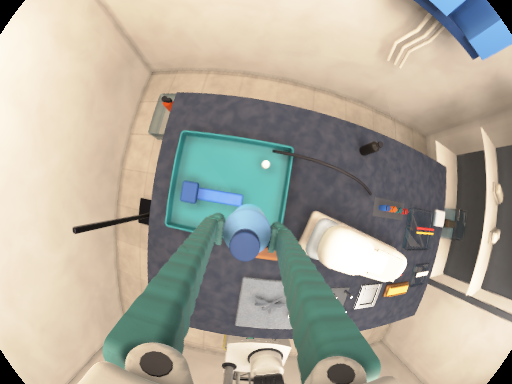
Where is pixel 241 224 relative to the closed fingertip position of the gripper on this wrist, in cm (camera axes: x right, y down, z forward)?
(-0.3, -2.5, -6.3)

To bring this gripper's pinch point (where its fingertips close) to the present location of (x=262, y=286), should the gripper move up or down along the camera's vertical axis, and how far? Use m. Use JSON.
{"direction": "down", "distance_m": 0.301}

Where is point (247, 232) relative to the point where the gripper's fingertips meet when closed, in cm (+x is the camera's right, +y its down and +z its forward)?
(0.7, -2.3, -10.3)

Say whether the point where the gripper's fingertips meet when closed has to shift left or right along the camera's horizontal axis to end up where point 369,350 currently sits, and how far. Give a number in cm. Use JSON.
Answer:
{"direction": "right", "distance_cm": 5.9}

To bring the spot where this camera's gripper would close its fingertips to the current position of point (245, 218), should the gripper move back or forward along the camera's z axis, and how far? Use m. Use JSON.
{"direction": "back", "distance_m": 0.052}

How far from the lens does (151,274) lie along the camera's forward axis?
63.3 cm

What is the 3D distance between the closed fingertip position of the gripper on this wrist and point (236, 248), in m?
0.105

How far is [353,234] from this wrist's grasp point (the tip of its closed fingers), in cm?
32.1

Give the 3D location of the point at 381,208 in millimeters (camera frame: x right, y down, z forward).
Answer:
(549, 72, 659)

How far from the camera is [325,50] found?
36.26 inches

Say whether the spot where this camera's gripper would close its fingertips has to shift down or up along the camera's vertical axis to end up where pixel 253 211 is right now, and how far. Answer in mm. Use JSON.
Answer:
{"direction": "up", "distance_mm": 39}

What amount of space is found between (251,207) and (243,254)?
119 millimetres

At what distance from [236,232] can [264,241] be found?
5.5 cm

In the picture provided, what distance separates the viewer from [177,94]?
64.9 cm

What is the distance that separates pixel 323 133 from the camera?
674mm

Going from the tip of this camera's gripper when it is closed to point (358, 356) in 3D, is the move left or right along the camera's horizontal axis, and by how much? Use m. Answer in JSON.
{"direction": "right", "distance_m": 0.053}

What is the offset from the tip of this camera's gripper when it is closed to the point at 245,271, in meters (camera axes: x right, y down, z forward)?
(-0.025, 0.240, 0.357)

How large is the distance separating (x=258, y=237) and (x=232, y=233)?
0.126ft

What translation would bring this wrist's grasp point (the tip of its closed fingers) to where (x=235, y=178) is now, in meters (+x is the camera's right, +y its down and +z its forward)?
(-0.058, -0.116, 0.355)

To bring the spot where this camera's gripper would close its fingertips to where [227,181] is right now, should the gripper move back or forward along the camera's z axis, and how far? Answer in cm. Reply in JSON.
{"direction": "forward", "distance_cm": 35.3}
